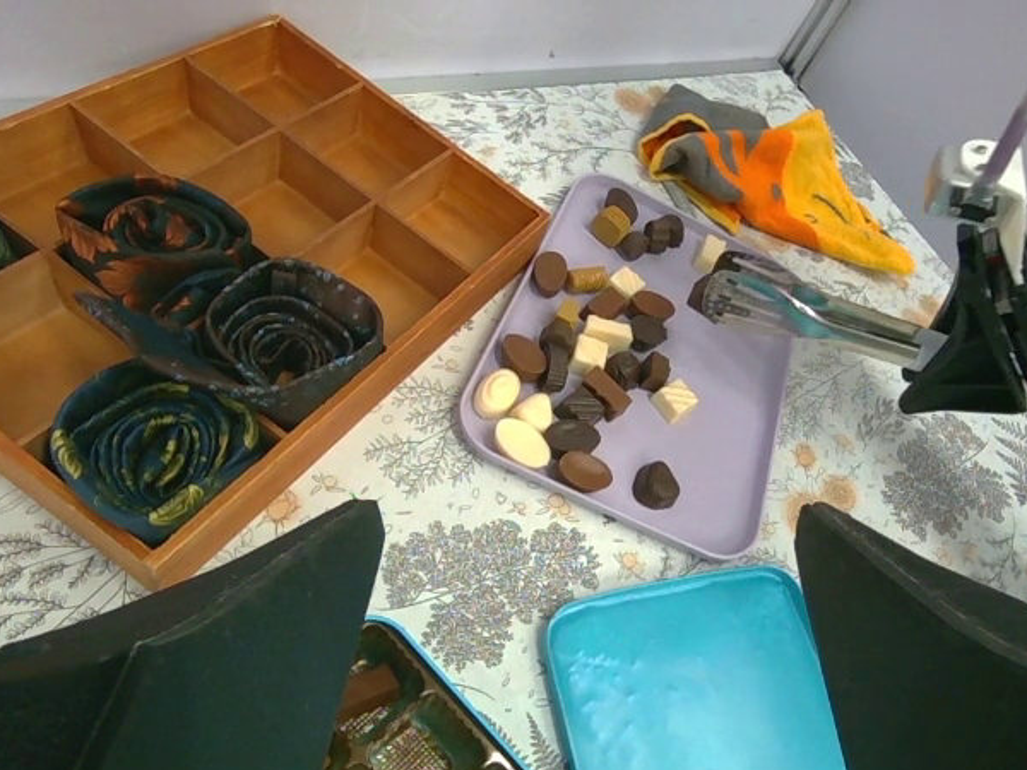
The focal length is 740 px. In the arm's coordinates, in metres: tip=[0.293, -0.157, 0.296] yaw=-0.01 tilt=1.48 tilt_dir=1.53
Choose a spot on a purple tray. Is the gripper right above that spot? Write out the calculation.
Purple tray: at (735, 462)
Where the gripper would land: (413, 738)
Offset right in the image: about 0.207 m
Offset up in the image: about 0.209 m
Image right, in the arm's axes = (cos(yaw), sin(yaw)) = (cos(-0.01), sin(-0.01)) = (1.000, -0.010)
Image up, in the arm's axes = (-sin(yaw), cos(yaw)) = (0.010, 1.000)
Move = offset right * image right + offset up * image up = 0.207 * (1.000, -0.010) + 0.209 * (0.010, 1.000) = (0.209, 0.207) m
Goal = tip + move = (0.293, -0.157) + (0.209, 0.207) = (0.502, 0.050) m
Distance to move = sqrt(0.209^2 + 0.207^2) = 0.294 m
Lined up (within 0.02 m)? 0.294 >= 0.02, so no
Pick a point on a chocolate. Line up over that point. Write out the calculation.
Chocolate: at (589, 368)
Where the gripper would land: (413, 738)
Offset right in the image: about 0.088 m
Offset up in the image: about 0.254 m
Image right, in the arm's axes = (cos(yaw), sin(yaw)) = (cos(-0.01), sin(-0.01)) = (1.000, -0.010)
Image up, in the arm's axes = (-sin(yaw), cos(yaw)) = (0.010, 1.000)
Move = offset right * image right + offset up * image up = 0.088 * (1.000, -0.010) + 0.254 * (0.010, 1.000) = (0.091, 0.253) m
Goal = tip + move = (0.293, -0.157) + (0.091, 0.253) = (0.384, 0.096) m
Distance to move = sqrt(0.091^2 + 0.253^2) = 0.269 m
Lined up before the move (within 0.02 m)? 0.269 >= 0.02, so no
